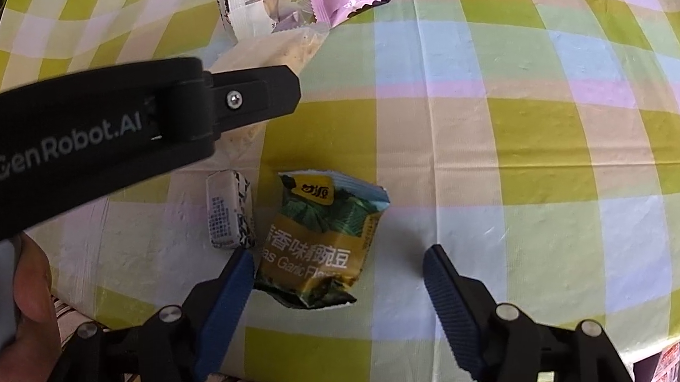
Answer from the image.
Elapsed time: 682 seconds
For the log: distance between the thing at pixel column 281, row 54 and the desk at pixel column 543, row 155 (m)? 0.128m.
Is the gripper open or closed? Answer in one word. Open
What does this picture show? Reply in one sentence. A hand-held gripper is positioned over a checked tablecloth with a few small wrapped snacks lying on it.
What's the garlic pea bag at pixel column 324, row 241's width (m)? 0.037m.
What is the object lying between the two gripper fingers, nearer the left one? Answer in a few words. A garlic-flavour pea snack packet
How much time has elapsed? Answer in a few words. 682 seconds
